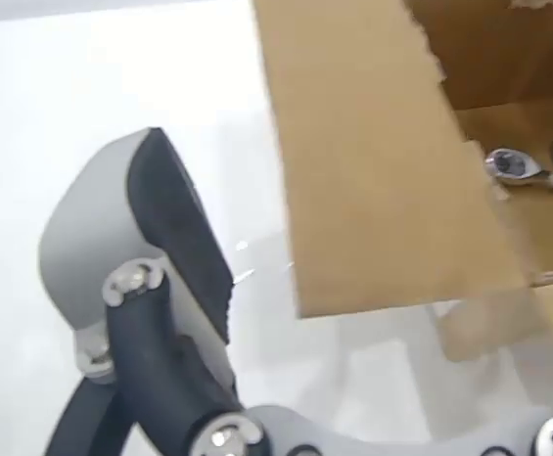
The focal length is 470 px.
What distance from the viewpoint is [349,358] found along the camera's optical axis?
366 millimetres

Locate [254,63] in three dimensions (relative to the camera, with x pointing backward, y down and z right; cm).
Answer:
(-49.7, -17.4, -2.5)

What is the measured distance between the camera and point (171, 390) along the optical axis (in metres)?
0.078

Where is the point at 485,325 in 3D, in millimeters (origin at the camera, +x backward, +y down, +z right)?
(-269, 60, 122)

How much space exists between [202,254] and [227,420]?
49 millimetres

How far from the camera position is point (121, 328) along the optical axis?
86 millimetres

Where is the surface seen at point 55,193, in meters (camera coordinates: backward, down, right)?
(-0.438, -0.031, -0.180)

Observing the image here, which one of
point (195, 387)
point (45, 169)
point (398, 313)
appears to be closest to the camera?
point (195, 387)

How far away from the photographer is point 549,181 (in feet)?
1.286

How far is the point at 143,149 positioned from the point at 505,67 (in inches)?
15.87

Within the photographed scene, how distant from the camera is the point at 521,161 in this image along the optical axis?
393mm

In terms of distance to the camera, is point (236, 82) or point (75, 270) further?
point (236, 82)

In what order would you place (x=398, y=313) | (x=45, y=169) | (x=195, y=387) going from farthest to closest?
(x=45, y=169), (x=398, y=313), (x=195, y=387)

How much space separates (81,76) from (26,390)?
0.922 feet

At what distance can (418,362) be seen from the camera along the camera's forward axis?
1.179 feet

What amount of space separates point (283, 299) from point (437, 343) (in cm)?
12.4

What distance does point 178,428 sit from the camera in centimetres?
7.5

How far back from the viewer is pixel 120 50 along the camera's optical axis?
50.8 cm

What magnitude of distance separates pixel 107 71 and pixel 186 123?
0.106m

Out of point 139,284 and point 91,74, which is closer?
point 139,284

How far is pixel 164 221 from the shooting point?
0.342 feet
